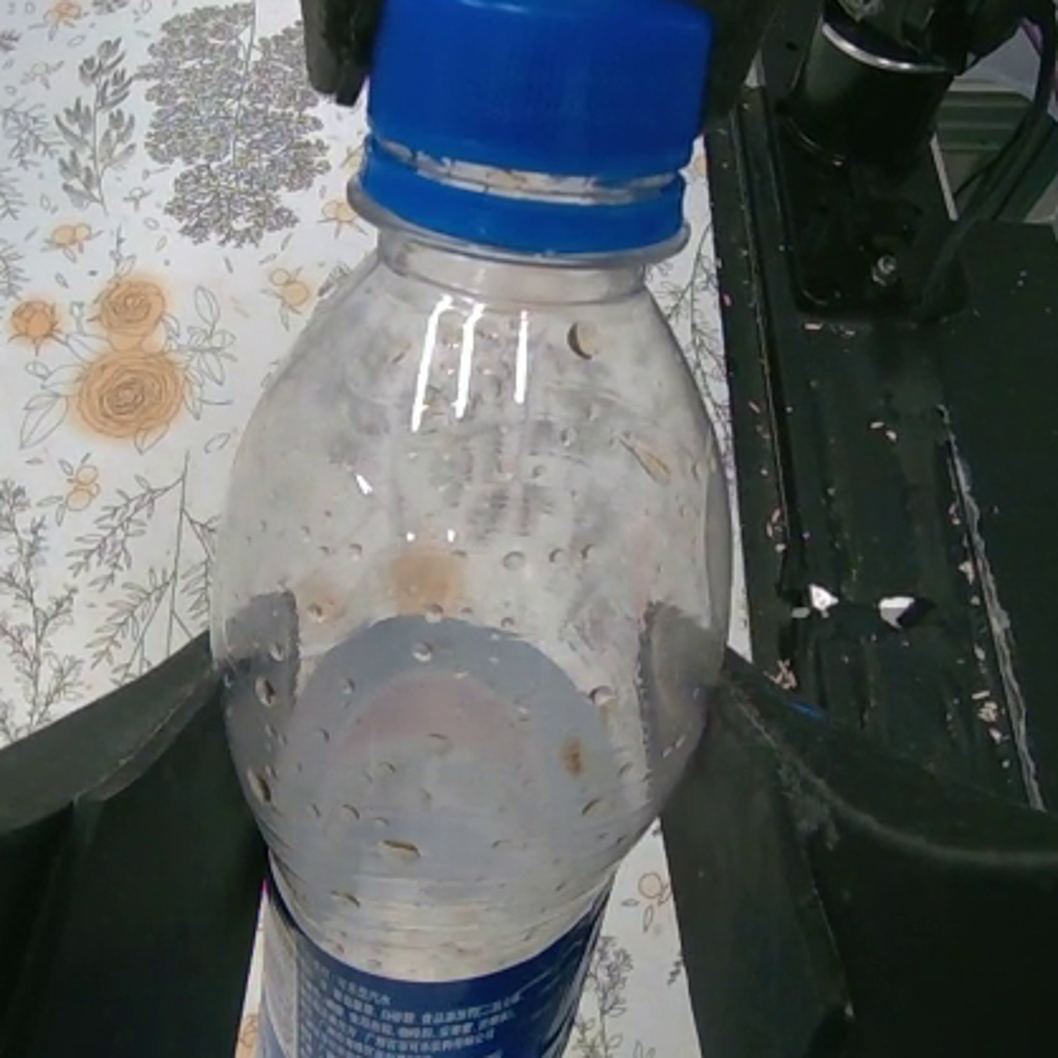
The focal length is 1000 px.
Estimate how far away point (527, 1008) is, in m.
0.12
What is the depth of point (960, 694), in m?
0.34
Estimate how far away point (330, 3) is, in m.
0.09
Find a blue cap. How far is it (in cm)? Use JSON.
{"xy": [507, 67], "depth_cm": 7.6}
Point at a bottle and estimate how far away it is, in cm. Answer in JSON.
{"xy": [474, 583], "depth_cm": 9.2}
